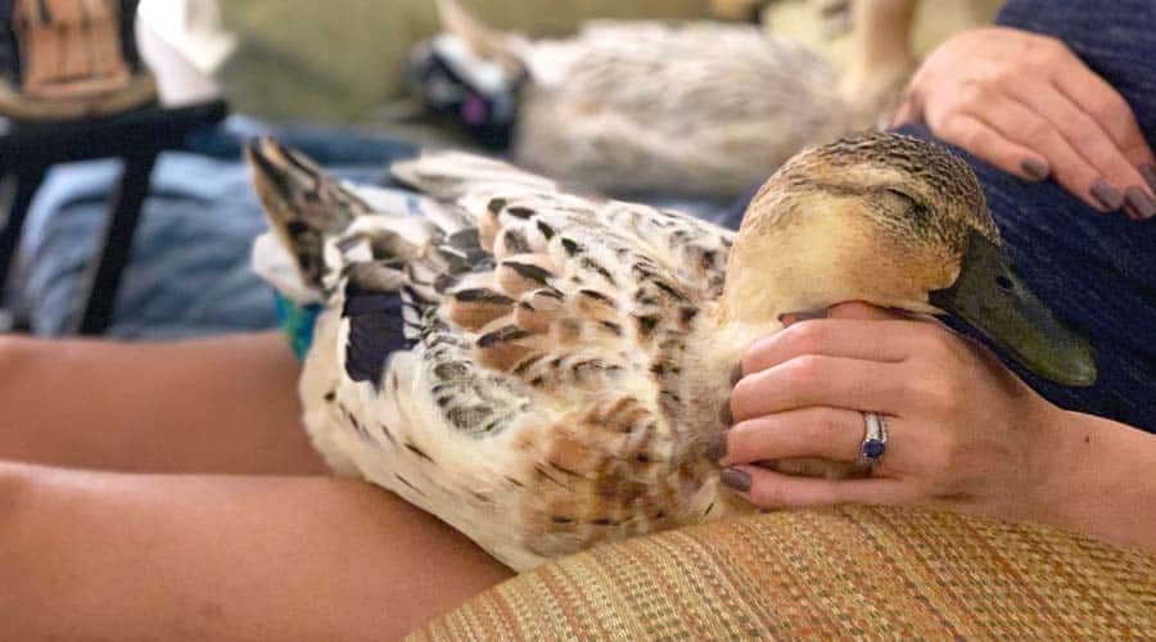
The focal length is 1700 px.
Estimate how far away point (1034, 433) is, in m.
0.631
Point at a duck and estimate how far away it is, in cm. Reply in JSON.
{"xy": [606, 325], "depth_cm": 66.8}
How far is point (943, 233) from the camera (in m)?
0.630
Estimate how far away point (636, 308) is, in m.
0.670
